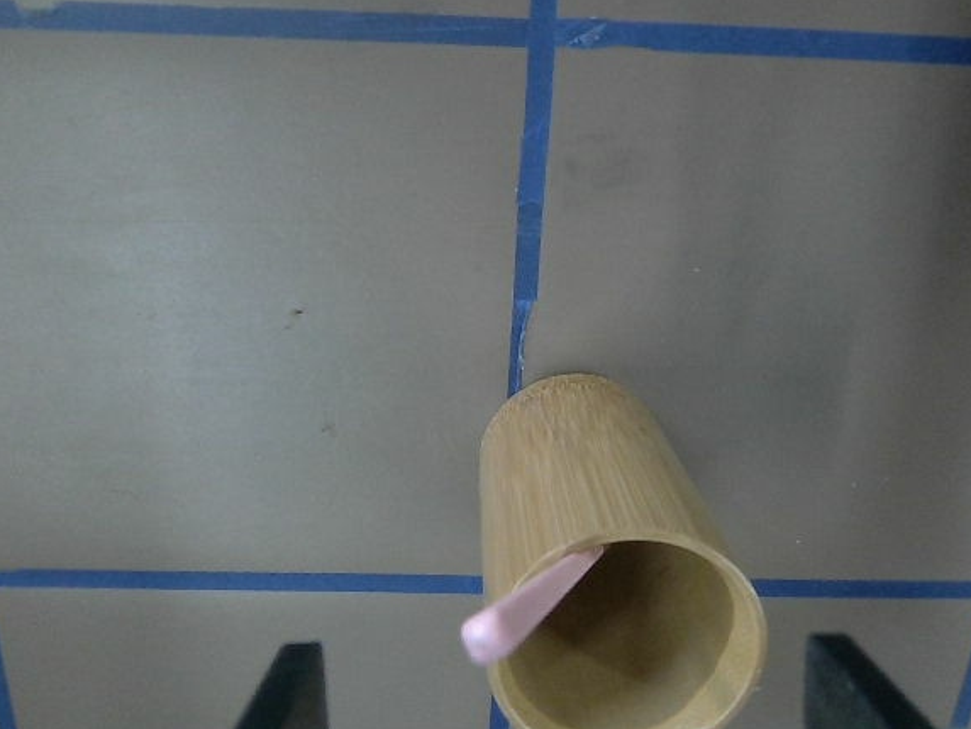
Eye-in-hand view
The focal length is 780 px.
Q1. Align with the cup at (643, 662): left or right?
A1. Right.

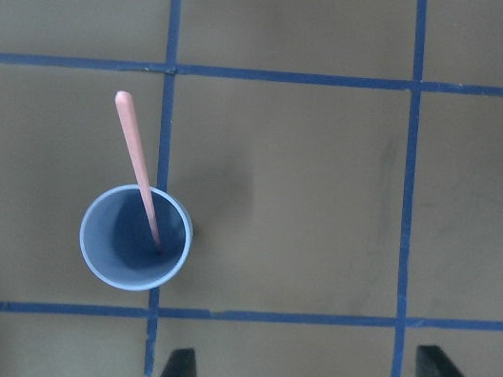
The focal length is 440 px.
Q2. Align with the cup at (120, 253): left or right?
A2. Left.

